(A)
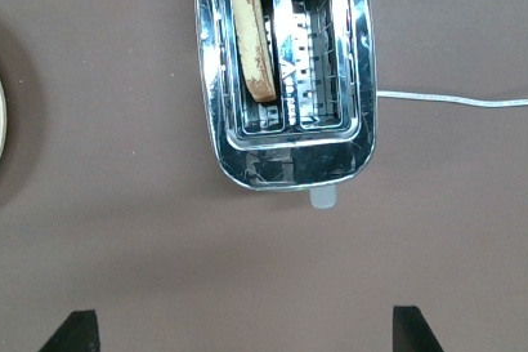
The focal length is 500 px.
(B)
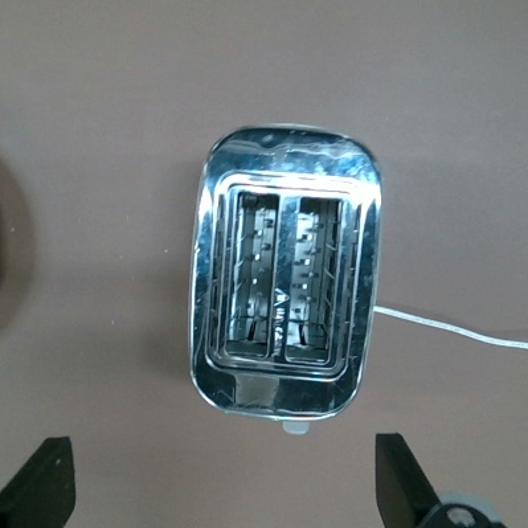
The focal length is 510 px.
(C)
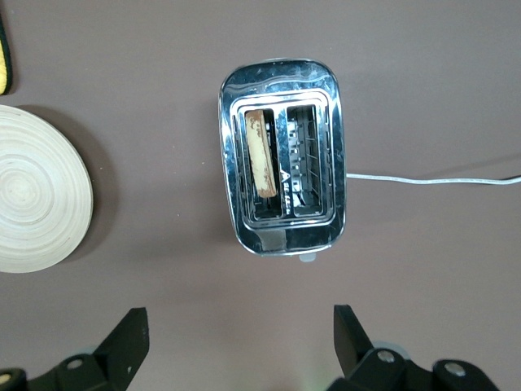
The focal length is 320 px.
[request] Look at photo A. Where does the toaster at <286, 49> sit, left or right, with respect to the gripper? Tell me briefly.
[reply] I'm going with right.
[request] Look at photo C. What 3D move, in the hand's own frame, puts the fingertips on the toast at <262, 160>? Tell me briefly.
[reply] Travel 0.013 m to the right, 0.078 m up and 0.196 m forward.
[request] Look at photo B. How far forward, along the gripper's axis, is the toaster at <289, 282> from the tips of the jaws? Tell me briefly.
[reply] Around 0.270 m to go.
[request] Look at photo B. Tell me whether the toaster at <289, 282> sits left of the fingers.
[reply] No.
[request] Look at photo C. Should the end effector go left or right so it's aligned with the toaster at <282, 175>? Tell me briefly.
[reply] It's right for the toaster at <282, 175>.
